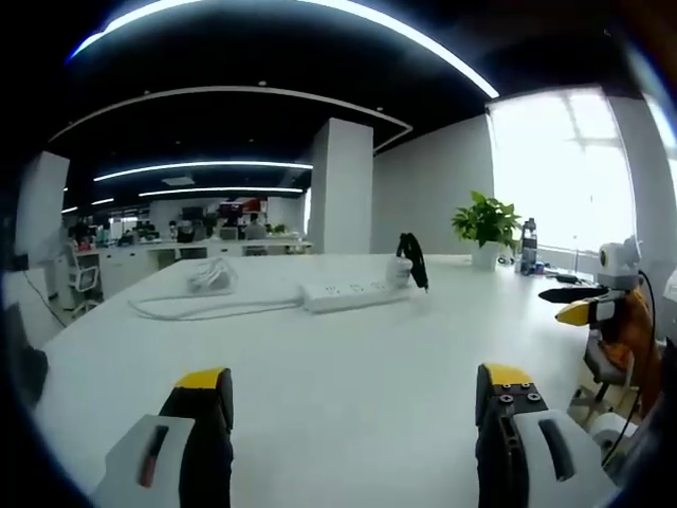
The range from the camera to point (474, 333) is 252 millimetres.
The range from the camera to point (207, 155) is 3731 millimetres.
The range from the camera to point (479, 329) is 265 millimetres.
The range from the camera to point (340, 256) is 1100 millimetres.
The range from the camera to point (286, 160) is 4493 millimetres.
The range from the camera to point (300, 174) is 4976 millimetres.
